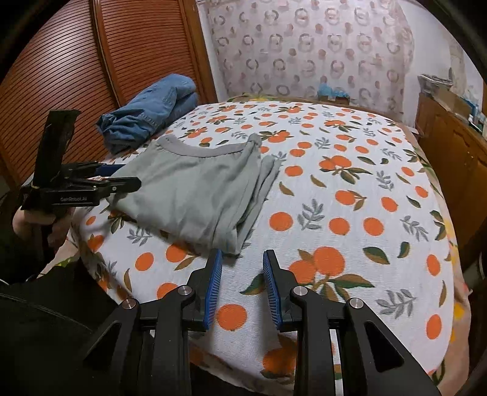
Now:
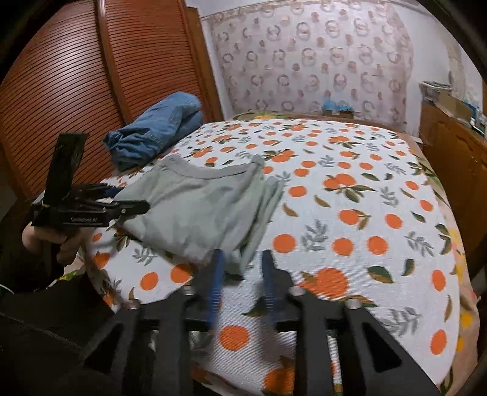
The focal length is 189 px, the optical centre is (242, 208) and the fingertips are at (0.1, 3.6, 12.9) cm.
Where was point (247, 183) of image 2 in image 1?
[244, 161]
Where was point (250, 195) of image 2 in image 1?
[247, 174]
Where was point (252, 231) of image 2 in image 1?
[249, 210]
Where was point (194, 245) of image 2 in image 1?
[190, 225]
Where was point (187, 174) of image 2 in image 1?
[182, 153]
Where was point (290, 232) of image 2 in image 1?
[286, 210]
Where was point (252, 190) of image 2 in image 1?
[248, 169]
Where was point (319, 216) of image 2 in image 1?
[315, 196]
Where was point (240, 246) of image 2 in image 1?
[237, 225]
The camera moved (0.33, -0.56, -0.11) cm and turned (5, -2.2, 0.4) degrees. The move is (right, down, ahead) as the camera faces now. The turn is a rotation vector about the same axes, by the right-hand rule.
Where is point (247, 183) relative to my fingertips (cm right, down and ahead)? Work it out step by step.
In image 1: (244, 161)
Lens distortion: small
Without the rotation = (244, 161) rotated by (-5, 2.2, -0.4) degrees = (251, 178)
Disparity in y = 178 - 183 = -5 px, too small to triangulate
Depth: about 19.7 cm
Right of the camera = (x - centre x) * depth / focal length = (247 - 242) * 19.7 / 189 = 0.5 cm
Down from the camera = (y - centre y) * depth / focal length = (183 - 208) * 19.7 / 189 = -2.6 cm
From the fingertips = (right, down, depth) - fingertips = (0.5, -2.6, 19.7) - (0.1, 3.6, 12.9) = (0.4, -6.2, 6.8) cm
Between the fingers? no
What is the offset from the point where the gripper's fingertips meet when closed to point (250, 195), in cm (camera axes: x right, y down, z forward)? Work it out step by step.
In image 1: (247, 174)
Lens distortion: small
Without the rotation = (247, 174) rotated by (-5, 2.2, -0.4) degrees = (254, 191)
Disparity in x = 254 - 250 = 4 px, too small to triangulate
Depth: about 18.6 cm
Right of the camera = (x - centre x) * depth / focal length = (250 - 242) * 18.6 / 189 = 0.8 cm
Down from the camera = (y - centre y) * depth / focal length = (195 - 208) * 18.6 / 189 = -1.3 cm
From the fingertips = (right, down, depth) - fingertips = (0.8, -1.3, 18.6) - (0.1, 3.6, 12.9) = (0.7, -4.9, 5.7) cm
Between the fingers? no
